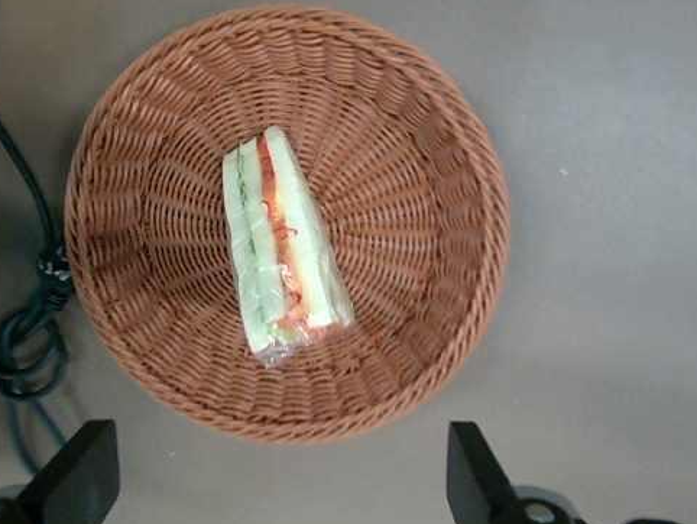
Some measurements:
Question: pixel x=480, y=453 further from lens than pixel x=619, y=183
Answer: No.

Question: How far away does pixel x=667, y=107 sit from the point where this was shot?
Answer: Pixel x=667, y=107 sits about 39.4 centimetres away.

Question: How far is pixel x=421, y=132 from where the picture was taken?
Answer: Pixel x=421, y=132 sits about 37.8 centimetres away.

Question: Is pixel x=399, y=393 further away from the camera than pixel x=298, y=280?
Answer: Yes.

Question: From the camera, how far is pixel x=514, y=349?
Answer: I'd say 44.1 centimetres.

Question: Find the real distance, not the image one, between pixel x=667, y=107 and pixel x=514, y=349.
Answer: 20.4 centimetres or so.

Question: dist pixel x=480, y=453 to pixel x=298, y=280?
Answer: The distance is about 19.7 centimetres.

